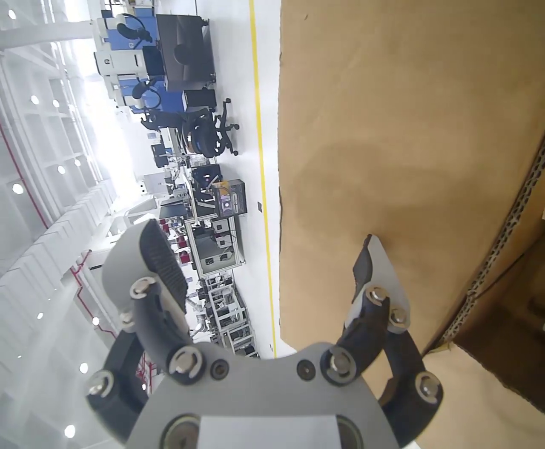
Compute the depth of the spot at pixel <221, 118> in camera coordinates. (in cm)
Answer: 291 cm
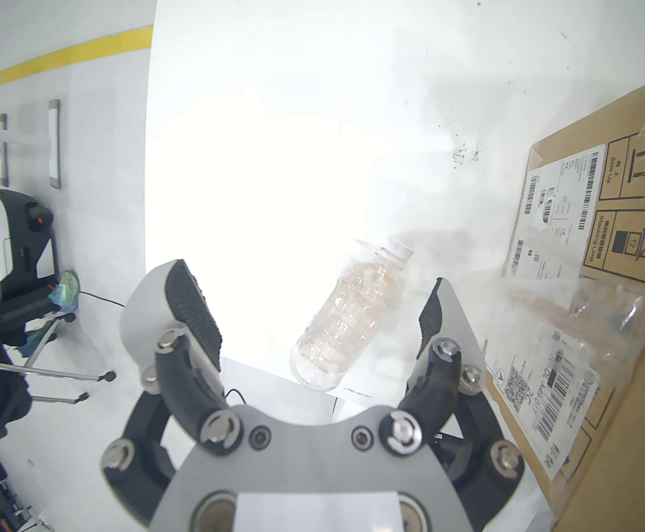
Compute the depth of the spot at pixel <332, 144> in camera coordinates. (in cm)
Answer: 26 cm
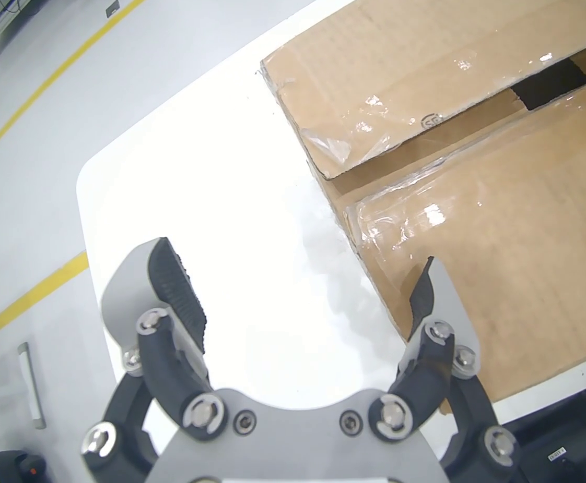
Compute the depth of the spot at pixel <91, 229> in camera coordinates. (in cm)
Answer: 43 cm
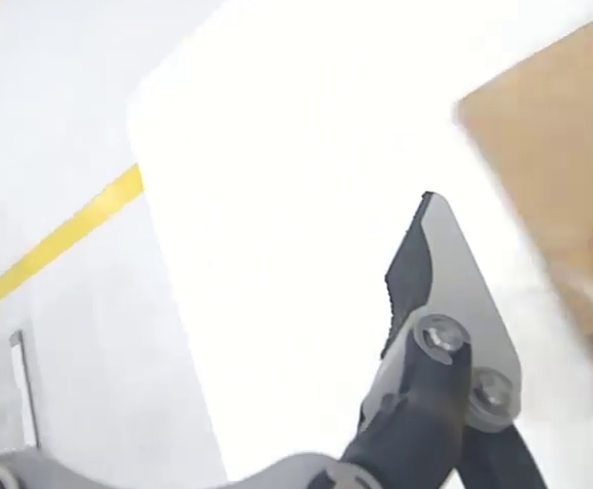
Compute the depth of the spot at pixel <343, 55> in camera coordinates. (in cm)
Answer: 47 cm
